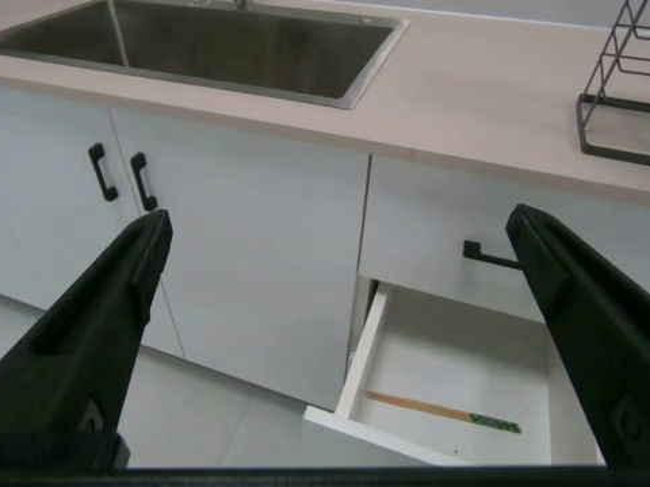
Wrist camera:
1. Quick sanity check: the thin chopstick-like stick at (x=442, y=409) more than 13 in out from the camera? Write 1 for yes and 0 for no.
1
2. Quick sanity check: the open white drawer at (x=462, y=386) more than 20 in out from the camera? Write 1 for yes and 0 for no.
1
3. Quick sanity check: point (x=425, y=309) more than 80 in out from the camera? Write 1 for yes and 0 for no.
0
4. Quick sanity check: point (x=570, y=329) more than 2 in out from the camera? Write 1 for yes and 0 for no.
1
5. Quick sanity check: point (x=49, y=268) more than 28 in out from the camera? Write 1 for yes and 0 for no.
1
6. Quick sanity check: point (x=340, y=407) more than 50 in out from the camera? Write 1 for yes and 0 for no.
0
